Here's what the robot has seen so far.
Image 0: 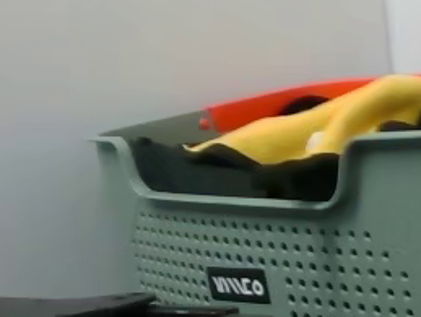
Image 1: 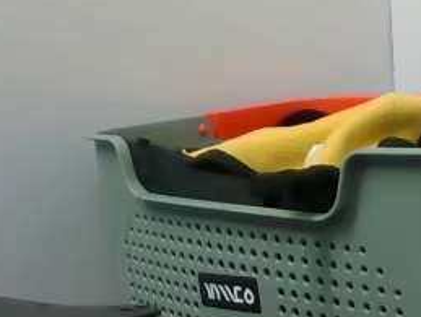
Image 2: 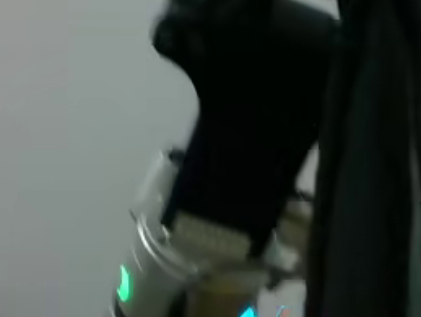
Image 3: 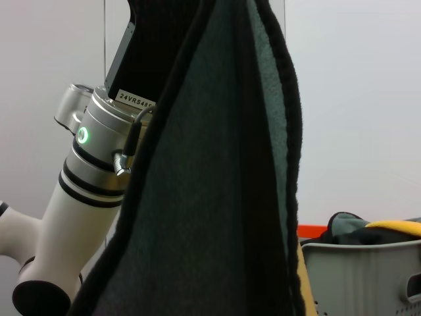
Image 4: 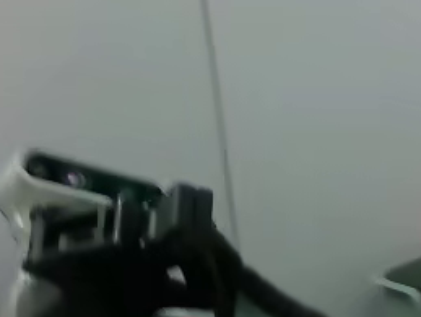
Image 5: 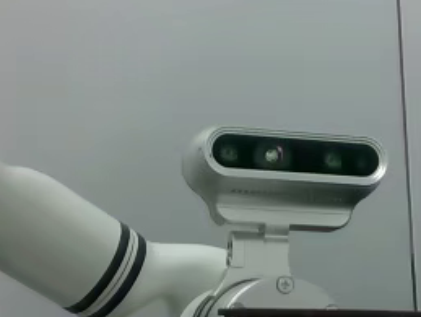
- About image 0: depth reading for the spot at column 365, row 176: 491 mm
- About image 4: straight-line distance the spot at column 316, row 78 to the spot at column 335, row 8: 61 mm
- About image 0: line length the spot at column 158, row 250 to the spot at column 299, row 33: 302 mm
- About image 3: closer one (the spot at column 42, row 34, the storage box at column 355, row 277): the storage box at column 355, row 277
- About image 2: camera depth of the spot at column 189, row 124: 783 mm
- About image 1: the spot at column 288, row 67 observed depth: 872 mm
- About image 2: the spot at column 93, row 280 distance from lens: 755 mm
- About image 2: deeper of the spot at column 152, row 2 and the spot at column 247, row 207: the spot at column 152, row 2
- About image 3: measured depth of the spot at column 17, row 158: 647 mm
